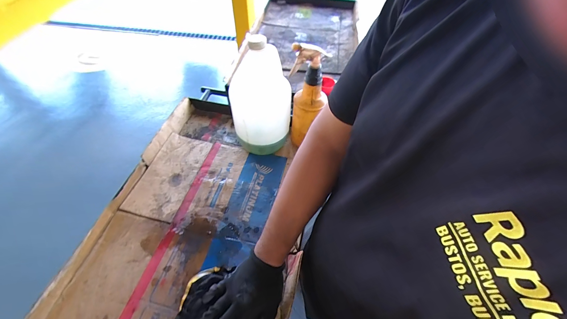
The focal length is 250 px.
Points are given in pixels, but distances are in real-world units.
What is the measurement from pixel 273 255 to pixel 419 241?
28.6 cm

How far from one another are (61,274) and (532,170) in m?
0.71

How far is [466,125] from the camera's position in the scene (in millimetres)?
176

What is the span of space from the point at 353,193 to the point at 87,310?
55.6 cm

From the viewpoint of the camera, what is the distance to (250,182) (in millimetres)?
664

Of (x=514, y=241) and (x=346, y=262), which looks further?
(x=346, y=262)

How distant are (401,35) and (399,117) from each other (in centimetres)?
8.2

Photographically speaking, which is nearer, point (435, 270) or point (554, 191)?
point (554, 191)

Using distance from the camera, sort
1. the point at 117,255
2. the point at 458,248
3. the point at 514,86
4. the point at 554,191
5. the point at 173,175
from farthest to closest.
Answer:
the point at 173,175, the point at 117,255, the point at 458,248, the point at 514,86, the point at 554,191

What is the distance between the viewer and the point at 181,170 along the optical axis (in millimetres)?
692

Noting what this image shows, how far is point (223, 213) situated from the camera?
61.3 centimetres

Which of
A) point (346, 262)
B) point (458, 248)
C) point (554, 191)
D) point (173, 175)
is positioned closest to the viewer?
point (554, 191)

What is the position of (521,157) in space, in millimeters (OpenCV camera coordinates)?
(140, -1, 148)

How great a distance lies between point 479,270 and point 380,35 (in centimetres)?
24.2

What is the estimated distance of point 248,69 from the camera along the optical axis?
1.925 ft

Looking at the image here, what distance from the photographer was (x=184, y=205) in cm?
62.7

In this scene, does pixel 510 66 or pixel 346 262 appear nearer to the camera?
pixel 510 66

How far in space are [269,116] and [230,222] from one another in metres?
0.28

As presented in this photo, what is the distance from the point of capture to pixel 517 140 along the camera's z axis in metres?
0.15

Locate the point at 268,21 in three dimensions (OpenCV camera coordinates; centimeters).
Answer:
(-7.7, -71.2, 129.8)

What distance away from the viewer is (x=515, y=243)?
0.15 meters

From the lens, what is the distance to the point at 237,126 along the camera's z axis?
2.120 ft

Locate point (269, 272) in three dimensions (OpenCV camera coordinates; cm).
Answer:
(-2.5, 20.3, 45.0)
